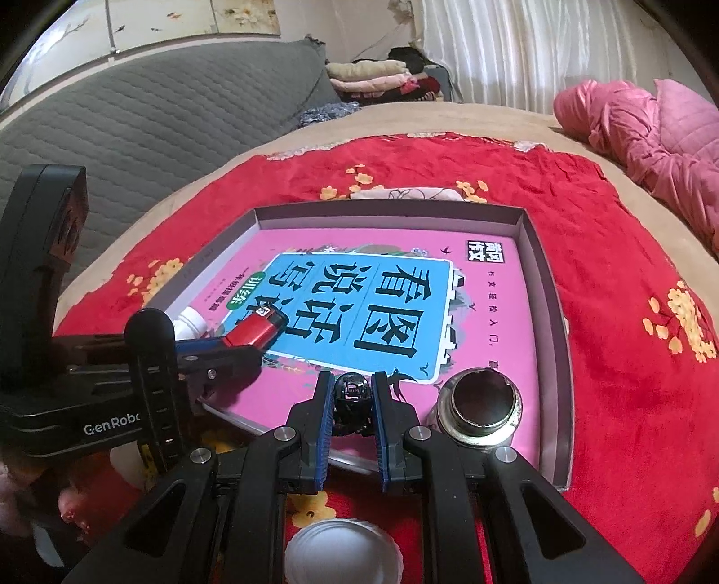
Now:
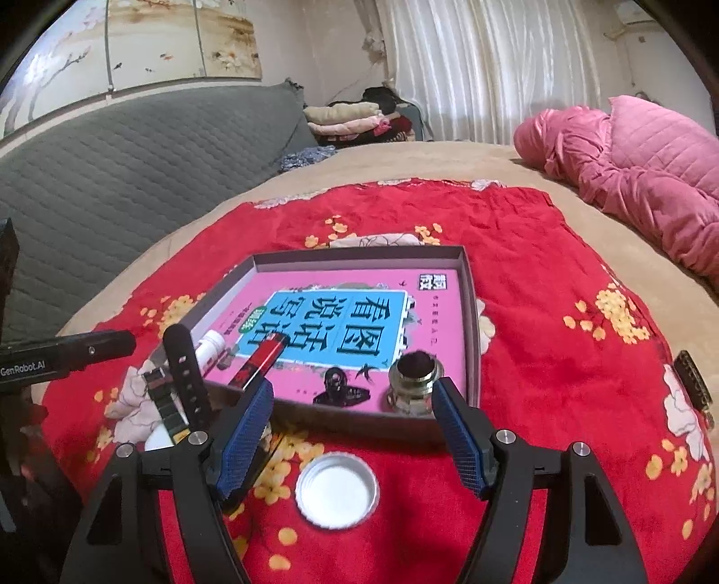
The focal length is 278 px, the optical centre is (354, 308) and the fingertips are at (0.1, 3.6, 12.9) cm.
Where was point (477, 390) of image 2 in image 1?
[562, 431]
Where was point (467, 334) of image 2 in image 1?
[538, 333]
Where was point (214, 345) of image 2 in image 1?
[190, 327]
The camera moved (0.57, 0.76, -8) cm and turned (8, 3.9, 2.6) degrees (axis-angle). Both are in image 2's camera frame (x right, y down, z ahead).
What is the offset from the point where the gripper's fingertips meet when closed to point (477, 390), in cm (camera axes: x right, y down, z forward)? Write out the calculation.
Same point in image 1: (562, 431)
Lens distortion: too large to triangulate
Estimated depth ≈ 15.5 cm
Right of the camera ≈ 7.6 cm
Down from the camera ≈ 5.1 cm
From the fingertips = (right, down, depth) - fingertips = (7.6, 5.1, 15.5) - (0.1, 3.6, 12.9) = (7.5, 1.5, 2.6) cm
Would closing now pinch that exact spot? no
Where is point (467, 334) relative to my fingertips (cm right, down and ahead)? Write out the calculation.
Same point in image 1: (538, 333)
Lens distortion: too large to triangulate
Estimated depth ≈ 22.3 cm
Right of the camera ≈ 9.6 cm
Down from the camera ≈ 2.3 cm
From the fingertips = (right, down, depth) - fingertips = (9.6, 2.3, 22.3) - (0.1, 3.6, 12.9) = (9.5, -1.3, 9.4) cm
Would closing now pinch that exact spot? no
